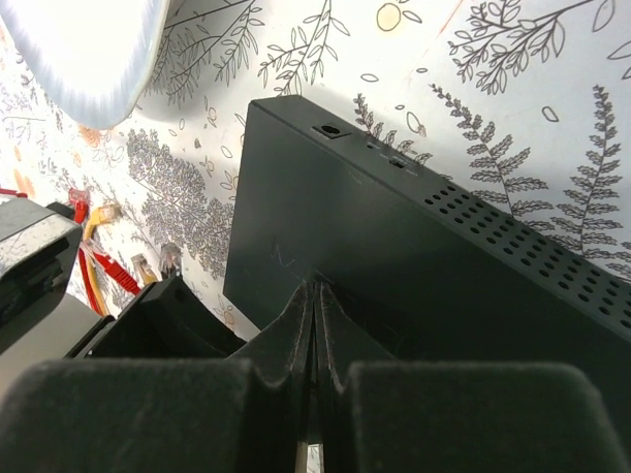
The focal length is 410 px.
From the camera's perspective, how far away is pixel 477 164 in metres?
0.122

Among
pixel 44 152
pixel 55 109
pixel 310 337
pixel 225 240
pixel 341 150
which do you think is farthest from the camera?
pixel 44 152

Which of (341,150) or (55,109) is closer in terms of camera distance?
(341,150)

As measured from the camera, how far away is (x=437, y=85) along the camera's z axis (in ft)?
0.402

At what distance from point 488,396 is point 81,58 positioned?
0.236 m

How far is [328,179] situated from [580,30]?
7.5 cm

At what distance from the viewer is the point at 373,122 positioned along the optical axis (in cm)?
14.1

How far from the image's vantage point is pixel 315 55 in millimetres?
148

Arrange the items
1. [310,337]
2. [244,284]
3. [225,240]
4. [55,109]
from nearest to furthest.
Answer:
[310,337] < [244,284] < [225,240] < [55,109]

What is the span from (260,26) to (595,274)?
0.145 metres

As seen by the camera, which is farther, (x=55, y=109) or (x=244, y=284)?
(x=55, y=109)

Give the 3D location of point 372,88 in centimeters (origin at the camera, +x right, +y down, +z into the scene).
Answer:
(1.9, -5.0, 13.7)

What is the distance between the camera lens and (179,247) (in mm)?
271

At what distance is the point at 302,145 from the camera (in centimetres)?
13.2

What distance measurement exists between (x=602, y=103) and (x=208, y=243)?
0.664 feet

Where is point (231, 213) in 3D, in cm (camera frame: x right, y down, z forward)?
(-4.5, -1.2, 21.7)

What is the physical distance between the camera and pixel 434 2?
11.5cm

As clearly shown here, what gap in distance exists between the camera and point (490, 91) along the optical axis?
0.113 m

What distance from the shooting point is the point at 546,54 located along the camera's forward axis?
102 millimetres

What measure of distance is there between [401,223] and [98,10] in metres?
0.196

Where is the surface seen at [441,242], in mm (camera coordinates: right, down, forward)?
(34, 2, 110)

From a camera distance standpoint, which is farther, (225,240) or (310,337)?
(225,240)

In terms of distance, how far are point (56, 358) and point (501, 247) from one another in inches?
6.56
